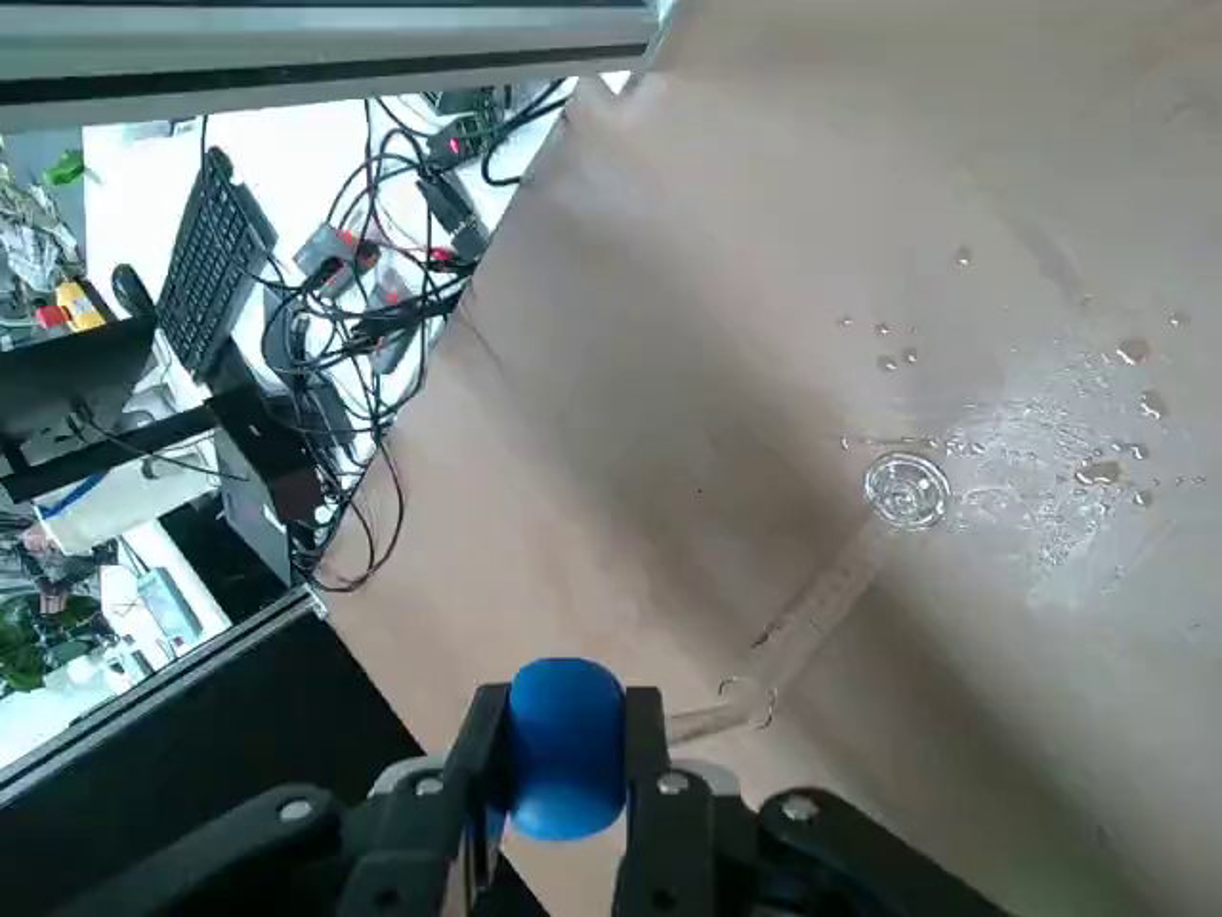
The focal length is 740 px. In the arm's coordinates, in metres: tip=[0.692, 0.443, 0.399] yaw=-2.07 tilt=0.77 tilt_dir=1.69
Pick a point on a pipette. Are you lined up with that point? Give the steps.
Pipette: at (568, 782)
Spot straight below the gripper: (1023, 278)
Gap right in the image ~ 0.015 m (measured in the arm's xy plane; from this camera angle, the point appears left of the landing spot)
Gap up in the image ~ 0.012 m (measured in the arm's xy plane; from this camera angle, the point appears below the landing spot)
Image right, in the arm's axes = (cos(yaw), sin(yaw)) = (cos(-2.07), sin(-2.07)) = (-0.479, -0.878)
Image up, in the arm's axes = (-sin(yaw), cos(yaw)) = (0.878, -0.479)
Move = gap right * image right + gap up * image up = 0.015 * (-0.479, -0.878) + 0.012 * (0.878, -0.479) = (0.003, -0.019) m
Target = tip + move = (0.692, 0.443) + (0.003, -0.019) = (0.695, 0.424) m
Length of the move = sqrt(0.003**2 + (-0.019)**2) = 0.019 m
Lined up (within 0.02 m)? 0.019 < 0.02, so yes
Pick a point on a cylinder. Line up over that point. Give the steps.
Cylinder: at (905, 491)
Spot straight below the gripper: (1023, 278)
Gap right in the image ~ -0.038 m
Gap up in the image ~ -0.163 m
Image right, in the arm's axes = (cos(yaw), sin(yaw)) = (cos(-2.07), sin(-2.07)) = (-0.479, -0.878)
Image up, in the arm's axes = (-sin(yaw), cos(yaw)) = (0.878, -0.479)
Move = gap right * image right + gap up * image up = -0.038 * (-0.479, -0.878) + (-0.163) * (0.878, -0.479) = (-0.125, 0.111) m
Target = tip + move = (0.692, 0.443) + (-0.125, 0.111) = (0.567, 0.554) m
Length of the move = sqrt((-0.125)**2 + 0.111**2) = 0.167 m
Already lined up (within 0.02 m)? 0.167 >= 0.02, so no
